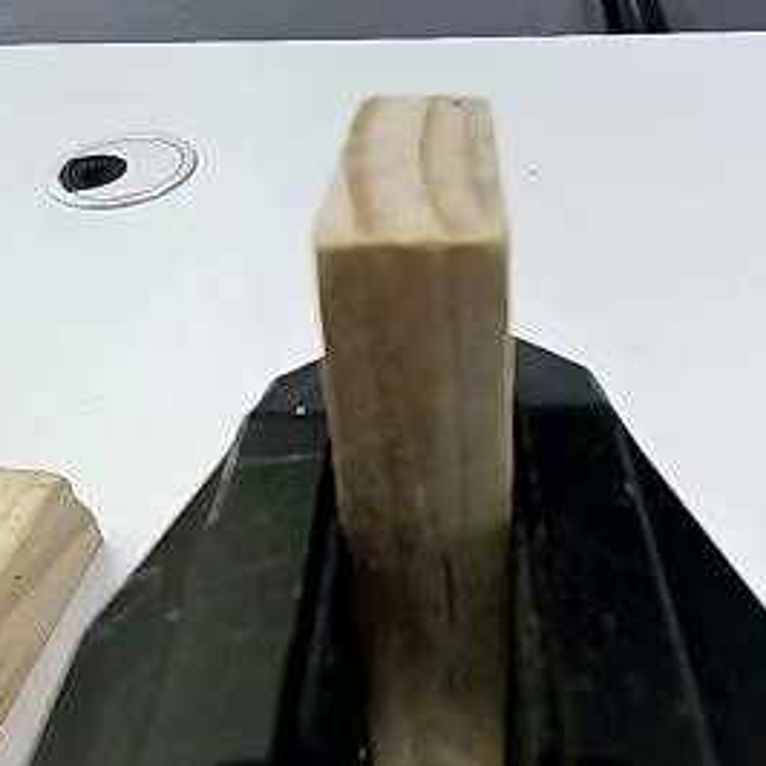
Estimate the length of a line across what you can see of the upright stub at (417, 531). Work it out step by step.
Actual span ≈ 1.3 cm
Endpoints: (345, 535), (512, 527)
Apparent span = √((512 − 345)² + (535 − 527)²) = 167 px
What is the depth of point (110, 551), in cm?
22.0
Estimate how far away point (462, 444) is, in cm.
6.3
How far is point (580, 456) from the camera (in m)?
0.069
